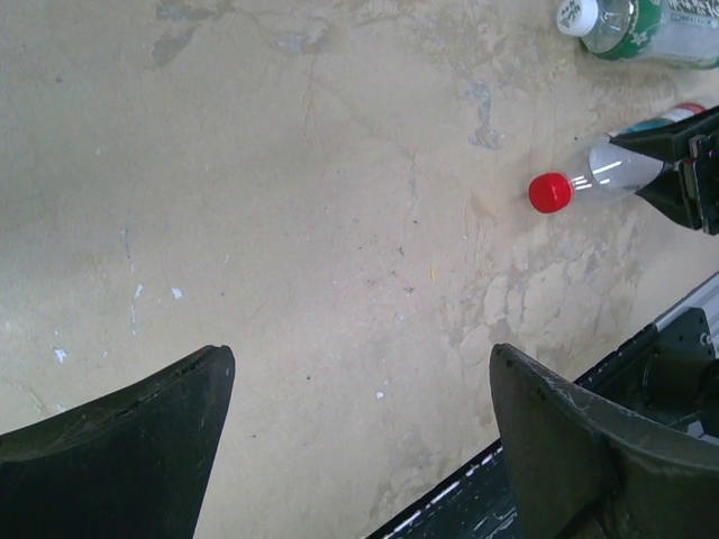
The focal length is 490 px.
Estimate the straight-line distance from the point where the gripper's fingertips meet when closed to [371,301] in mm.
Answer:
216

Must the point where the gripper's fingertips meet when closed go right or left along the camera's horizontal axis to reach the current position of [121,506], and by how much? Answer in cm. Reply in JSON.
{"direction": "left", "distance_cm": 4.3}

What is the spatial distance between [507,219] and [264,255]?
212 millimetres

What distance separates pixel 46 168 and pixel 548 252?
1.260 ft

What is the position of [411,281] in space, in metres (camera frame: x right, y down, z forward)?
(0.041, 0.009, 0.378)

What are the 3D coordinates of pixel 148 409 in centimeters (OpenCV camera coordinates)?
(-4.1, 2.8, 9.7)

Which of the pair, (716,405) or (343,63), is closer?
(343,63)

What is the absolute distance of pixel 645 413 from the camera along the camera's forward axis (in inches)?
18.48

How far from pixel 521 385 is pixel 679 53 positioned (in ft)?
1.528

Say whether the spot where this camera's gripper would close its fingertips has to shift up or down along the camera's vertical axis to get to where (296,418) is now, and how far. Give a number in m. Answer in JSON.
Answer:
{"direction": "down", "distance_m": 0.080}

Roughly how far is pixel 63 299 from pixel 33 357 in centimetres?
3.6

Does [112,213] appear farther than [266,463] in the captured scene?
No

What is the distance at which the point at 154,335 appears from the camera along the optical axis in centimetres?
30.6

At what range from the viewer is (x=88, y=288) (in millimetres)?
291

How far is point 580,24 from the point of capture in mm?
387

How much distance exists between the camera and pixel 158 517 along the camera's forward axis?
0.101 m

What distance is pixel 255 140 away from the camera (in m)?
0.327

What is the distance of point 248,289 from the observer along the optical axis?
328 mm

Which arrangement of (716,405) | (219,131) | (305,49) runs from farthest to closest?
(716,405)
(305,49)
(219,131)

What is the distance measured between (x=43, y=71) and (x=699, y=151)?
417 mm

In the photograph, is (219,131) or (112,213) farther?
(219,131)

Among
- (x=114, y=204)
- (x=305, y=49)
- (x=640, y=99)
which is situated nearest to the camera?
(x=114, y=204)

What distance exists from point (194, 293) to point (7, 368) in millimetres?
106

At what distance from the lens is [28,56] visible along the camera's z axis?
27.6 centimetres

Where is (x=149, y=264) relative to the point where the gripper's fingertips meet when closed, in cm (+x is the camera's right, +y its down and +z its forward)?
(-12.9, -2.9, 15.5)

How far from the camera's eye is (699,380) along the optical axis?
1.380ft

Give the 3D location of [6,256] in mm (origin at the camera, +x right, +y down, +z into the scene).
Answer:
(-195, -7, 275)
